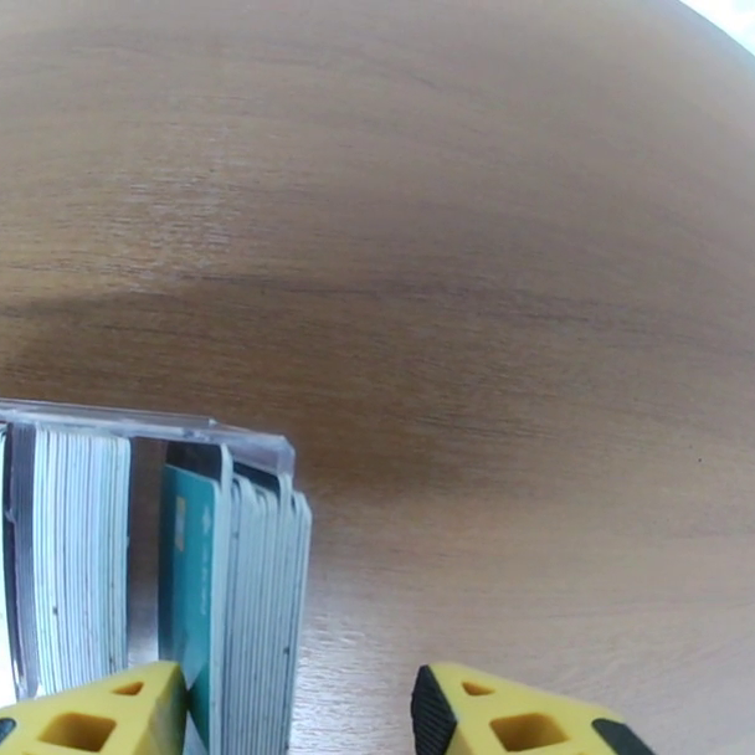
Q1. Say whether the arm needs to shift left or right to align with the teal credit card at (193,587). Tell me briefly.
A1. To reach the teal credit card at (193,587), the hand has to go left.

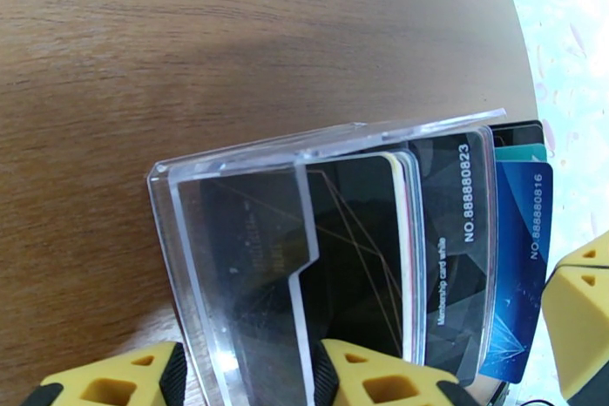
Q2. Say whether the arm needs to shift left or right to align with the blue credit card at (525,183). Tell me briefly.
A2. To reach the blue credit card at (525,183), the hand has to go right.

